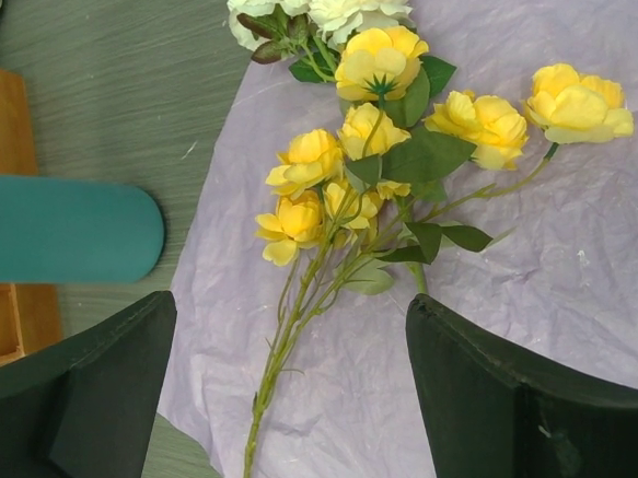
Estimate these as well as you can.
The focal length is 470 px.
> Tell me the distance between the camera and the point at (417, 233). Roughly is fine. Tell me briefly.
Around 29 cm.
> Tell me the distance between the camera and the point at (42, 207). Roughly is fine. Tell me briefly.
Around 35 cm.
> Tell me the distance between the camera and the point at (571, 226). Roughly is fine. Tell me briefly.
Around 30 cm.
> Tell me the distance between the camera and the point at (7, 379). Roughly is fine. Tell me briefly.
Around 8 cm.
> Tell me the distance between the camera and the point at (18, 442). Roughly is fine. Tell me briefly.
Around 6 cm.
